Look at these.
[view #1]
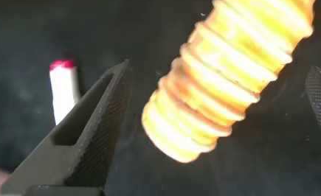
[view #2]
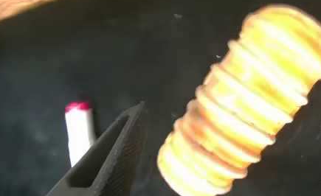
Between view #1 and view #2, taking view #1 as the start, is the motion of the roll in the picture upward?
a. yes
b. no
b
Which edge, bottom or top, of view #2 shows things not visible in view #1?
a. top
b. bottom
a
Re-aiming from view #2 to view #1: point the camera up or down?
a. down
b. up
a
